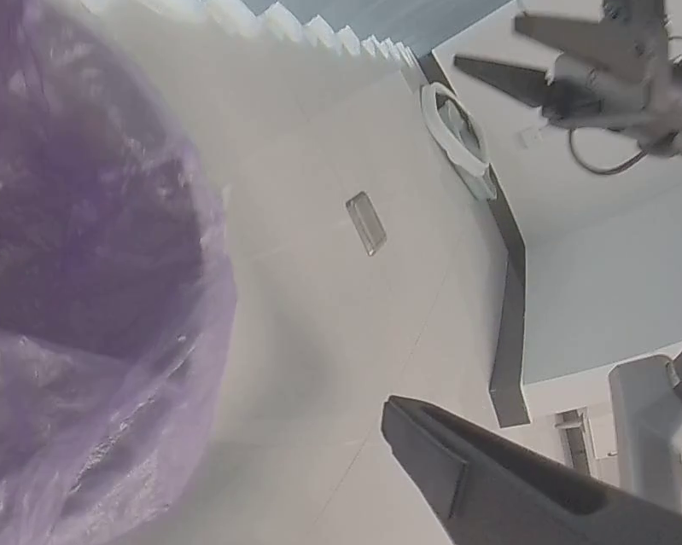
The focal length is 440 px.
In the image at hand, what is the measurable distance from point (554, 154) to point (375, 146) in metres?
1.174

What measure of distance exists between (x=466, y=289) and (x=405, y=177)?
385mm

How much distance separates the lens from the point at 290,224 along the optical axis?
68.5 centimetres

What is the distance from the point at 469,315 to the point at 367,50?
88.8 centimetres

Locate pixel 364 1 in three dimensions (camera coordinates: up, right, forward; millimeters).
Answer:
(661, 98, 1016)

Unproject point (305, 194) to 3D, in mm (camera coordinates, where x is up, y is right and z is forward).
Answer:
(129, -57, 751)

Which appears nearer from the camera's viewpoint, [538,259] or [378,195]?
[378,195]

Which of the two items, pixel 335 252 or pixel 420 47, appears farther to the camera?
pixel 420 47

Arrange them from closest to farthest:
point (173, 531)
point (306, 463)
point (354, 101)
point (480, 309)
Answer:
point (173, 531) → point (306, 463) → point (354, 101) → point (480, 309)

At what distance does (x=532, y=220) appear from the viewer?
6.743 feet

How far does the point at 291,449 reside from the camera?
1.780 feet

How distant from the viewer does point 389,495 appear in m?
0.710

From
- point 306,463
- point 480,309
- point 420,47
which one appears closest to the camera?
point 306,463

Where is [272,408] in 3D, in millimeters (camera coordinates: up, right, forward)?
(-164, -74, 532)

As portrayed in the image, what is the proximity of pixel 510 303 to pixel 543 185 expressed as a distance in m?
0.594

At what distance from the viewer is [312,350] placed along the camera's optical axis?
635 mm

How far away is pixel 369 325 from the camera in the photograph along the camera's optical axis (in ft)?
2.620

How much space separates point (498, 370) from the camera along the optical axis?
53.66 inches

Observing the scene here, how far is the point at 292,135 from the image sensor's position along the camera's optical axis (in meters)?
0.783

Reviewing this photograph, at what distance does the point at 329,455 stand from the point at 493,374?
34.81 inches

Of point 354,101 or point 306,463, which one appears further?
point 354,101

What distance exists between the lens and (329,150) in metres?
0.890

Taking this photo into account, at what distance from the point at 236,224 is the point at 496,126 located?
5.779 ft
